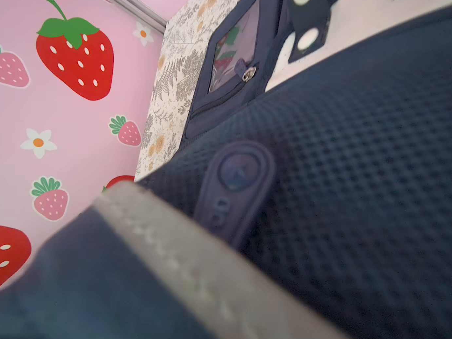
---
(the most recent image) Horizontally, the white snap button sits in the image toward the right.
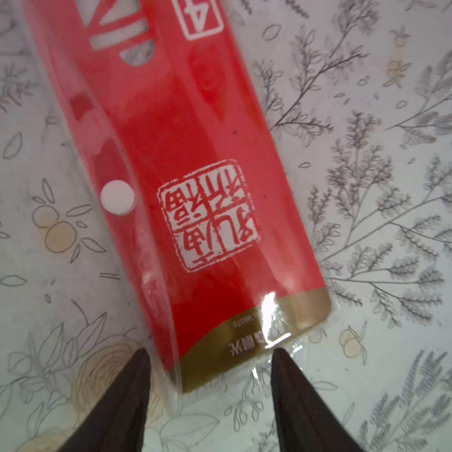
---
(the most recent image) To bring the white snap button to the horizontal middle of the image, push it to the right.
